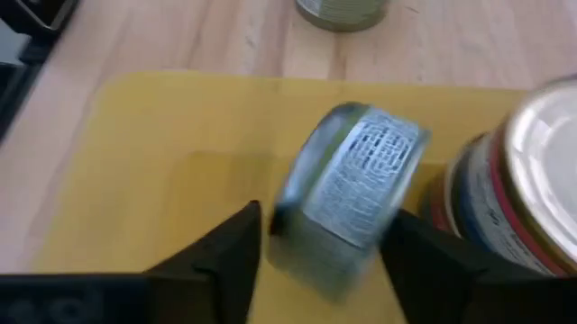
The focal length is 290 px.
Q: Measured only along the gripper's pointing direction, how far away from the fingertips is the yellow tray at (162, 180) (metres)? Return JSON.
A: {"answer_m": 0.073}
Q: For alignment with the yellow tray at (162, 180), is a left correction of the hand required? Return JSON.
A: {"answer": true}
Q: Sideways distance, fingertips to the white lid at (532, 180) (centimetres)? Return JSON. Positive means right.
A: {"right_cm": 6.9}
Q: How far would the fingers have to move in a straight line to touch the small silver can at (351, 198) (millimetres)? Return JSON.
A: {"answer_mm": 19}
